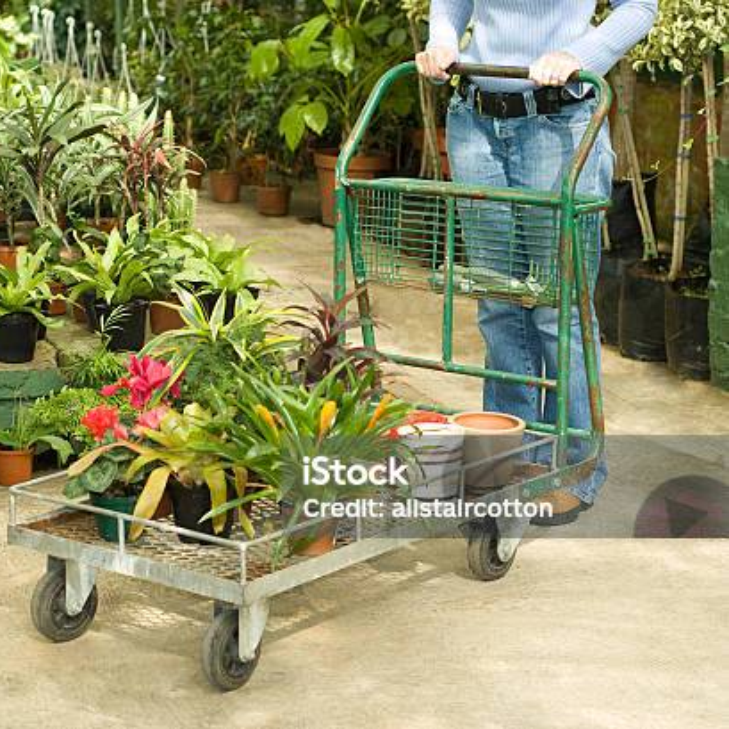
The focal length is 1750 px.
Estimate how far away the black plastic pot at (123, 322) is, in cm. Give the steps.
Endpoints: (91, 323), (146, 323)
Actual size ≈ 15.7 cm
Size in pixels = 146 - 91 = 55 px
Distance = focal length · actual size / size in pixels = 1750 · 15.7 / 55 = 499.5 cm
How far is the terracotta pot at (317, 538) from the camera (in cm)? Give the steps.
Endpoints: (292, 550), (335, 532)
Actual size ≈ 9.3 cm
Size in pixels = √((335 - 292)² + (550 - 532)²) = 47 px
Distance = focal length · actual size / size in pixels = 1750 · 9.3 / 47 = 346.3 cm
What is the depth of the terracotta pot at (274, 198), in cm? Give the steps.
Endpoints: (254, 200), (290, 200)
Actual size ≈ 16.9 cm
Size in pixels = 290 - 254 = 36 px
Distance = focal length · actual size / size in pixels = 1750 · 16.9 / 36 = 821.5 cm
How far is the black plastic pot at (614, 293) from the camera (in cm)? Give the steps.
Endpoints: (619, 255), (603, 343)
Actual size ≈ 30.6 cm
Size in pixels = √((619 - 603)² + (343 - 255)²) = 89 px
Distance = focal length · actual size / size in pixels = 1750 · 30.6 / 89 = 601.7 cm
